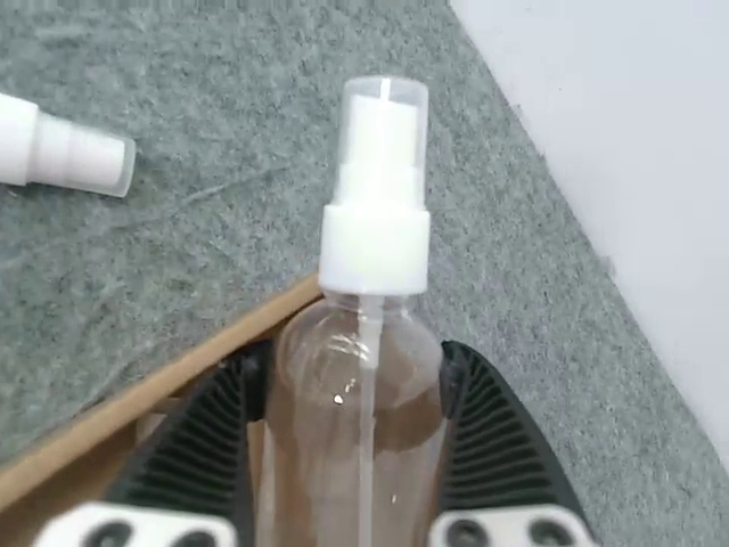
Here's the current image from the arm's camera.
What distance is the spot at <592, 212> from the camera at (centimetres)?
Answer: ~28.1cm
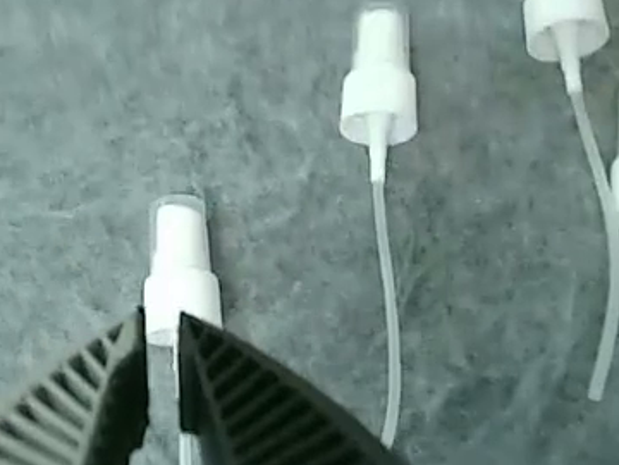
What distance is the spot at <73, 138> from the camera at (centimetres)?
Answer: ~26.8cm
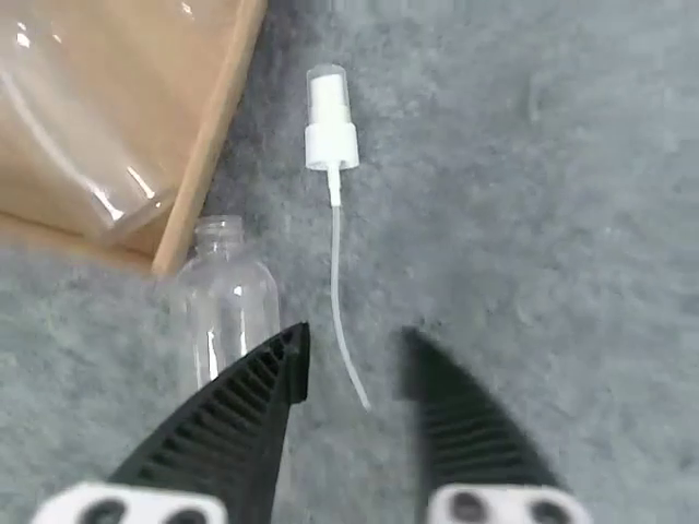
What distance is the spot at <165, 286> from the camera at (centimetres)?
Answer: ~21.6cm
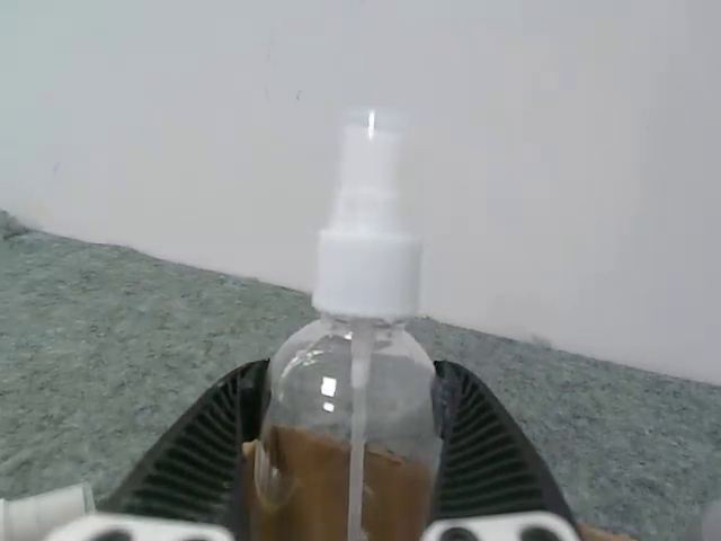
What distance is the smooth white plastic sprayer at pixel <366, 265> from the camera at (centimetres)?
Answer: ~10.9cm
